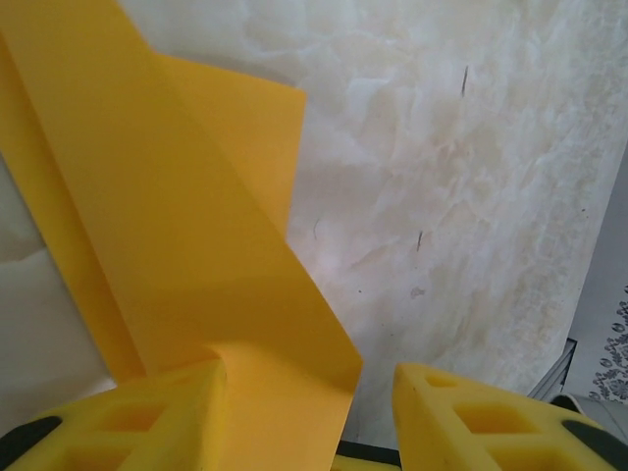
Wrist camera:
(1) From the camera's point of view, is the surface at column 446, row 444 or the surface at column 317, row 240 farther away?
Solution: The surface at column 317, row 240 is farther.
(2) Find the distance between the surface at column 467, row 198 and the camera. Answer in centimetres.
Solution: About 20 centimeters from the camera.
(3) The surface at column 596, row 324 vs the surface at column 254, row 423, which is nearer the lens?
Solution: Should be the surface at column 254, row 423.
(4) Depth to the surface at column 485, row 236, please. Answer in centimetres.
Solution: Maybe 23 centimeters.
(5) What is the distance between the camera and the surface at column 90, row 342? Answer in centimetres.
Solution: Around 9 centimeters.
(6) Estimate how far the surface at column 317, row 240 lies from the surface at column 596, row 324 in the physical scene. Answer in centimetres.
Solution: Somewhere around 61 centimeters.
(7) Measure the surface at column 467, row 198 to the surface at column 90, row 342, straight line. Answer in centimetres.
Solution: 18 centimeters
(8) What's the length of the vector from the surface at column 446, row 444 to the surface at column 254, row 423? Answer in centimetres.
Solution: It's about 6 centimeters.
